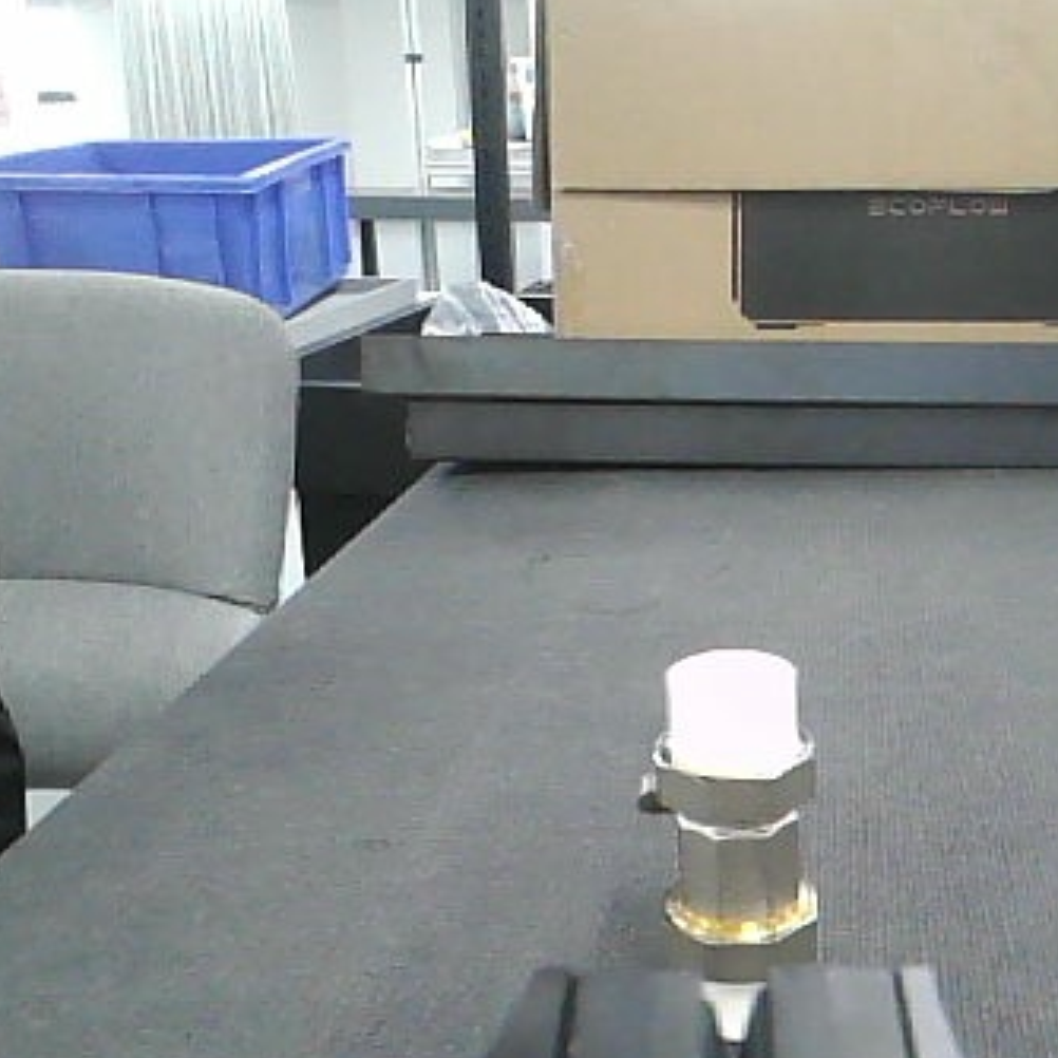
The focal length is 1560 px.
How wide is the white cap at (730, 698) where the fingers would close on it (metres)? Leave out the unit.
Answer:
0.032
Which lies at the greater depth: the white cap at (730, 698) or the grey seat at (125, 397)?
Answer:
grey seat
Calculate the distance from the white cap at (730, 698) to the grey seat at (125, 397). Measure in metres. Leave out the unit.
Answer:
0.883
